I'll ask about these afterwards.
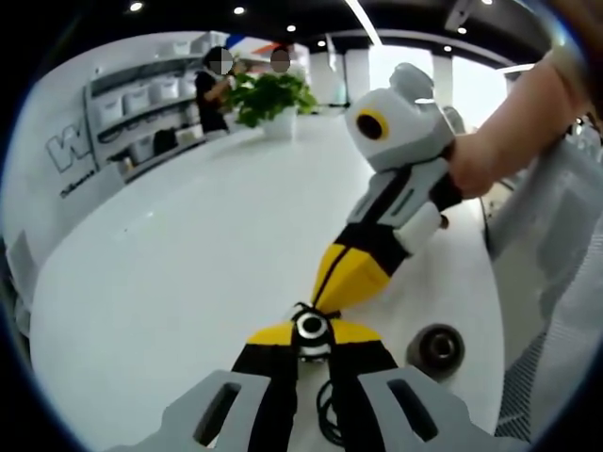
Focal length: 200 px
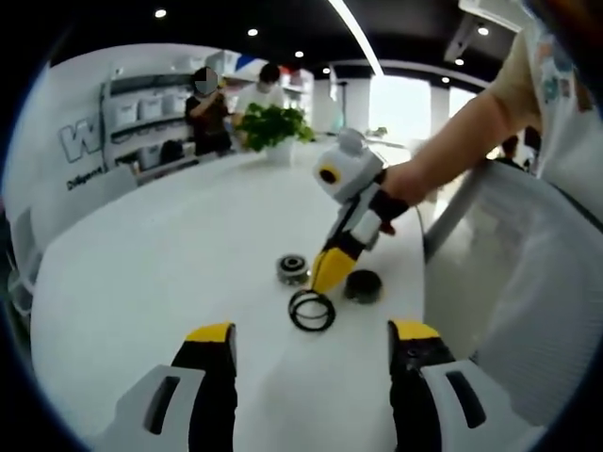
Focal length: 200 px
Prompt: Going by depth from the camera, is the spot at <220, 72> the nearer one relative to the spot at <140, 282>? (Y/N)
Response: N

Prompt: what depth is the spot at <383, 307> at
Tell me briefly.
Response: About 8.0 inches.

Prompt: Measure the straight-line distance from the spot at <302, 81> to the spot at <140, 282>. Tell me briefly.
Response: Best guess: 193.6 inches.

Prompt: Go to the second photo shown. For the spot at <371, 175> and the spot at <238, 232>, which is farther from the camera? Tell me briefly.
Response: The spot at <238, 232>, I'd say.

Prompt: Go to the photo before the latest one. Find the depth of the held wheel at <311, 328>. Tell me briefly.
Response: Estimated at 4.9 inches.

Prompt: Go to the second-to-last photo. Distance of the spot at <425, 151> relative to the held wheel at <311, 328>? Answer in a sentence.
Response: That's roughly 5.9 inches.

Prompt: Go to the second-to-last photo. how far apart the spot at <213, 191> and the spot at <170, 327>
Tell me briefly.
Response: Around 11.5 inches.

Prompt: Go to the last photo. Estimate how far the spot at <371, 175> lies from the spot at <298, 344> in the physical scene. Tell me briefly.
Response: Approximately 7.7 inches.

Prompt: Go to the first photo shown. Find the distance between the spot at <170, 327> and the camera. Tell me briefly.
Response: Approximately 5.4 inches.

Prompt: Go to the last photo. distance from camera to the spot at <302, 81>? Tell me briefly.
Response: Roughly 143.5 inches.

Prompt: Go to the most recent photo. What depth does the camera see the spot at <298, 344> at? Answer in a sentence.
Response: The spot at <298, 344> sits about 6.6 inches away.

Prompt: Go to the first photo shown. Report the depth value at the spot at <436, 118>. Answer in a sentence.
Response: I'd say 4.2 inches.

